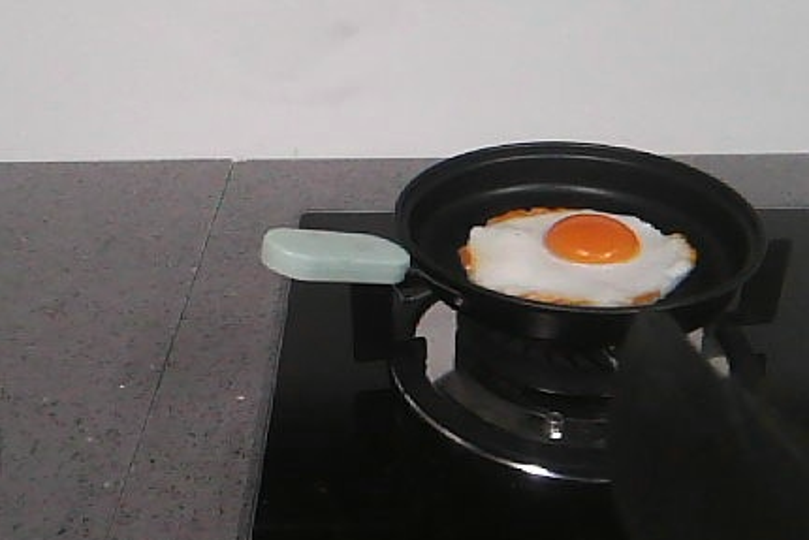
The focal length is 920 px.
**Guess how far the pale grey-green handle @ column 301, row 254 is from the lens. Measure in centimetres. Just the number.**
35.4

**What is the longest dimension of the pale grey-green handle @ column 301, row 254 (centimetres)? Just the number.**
6.3

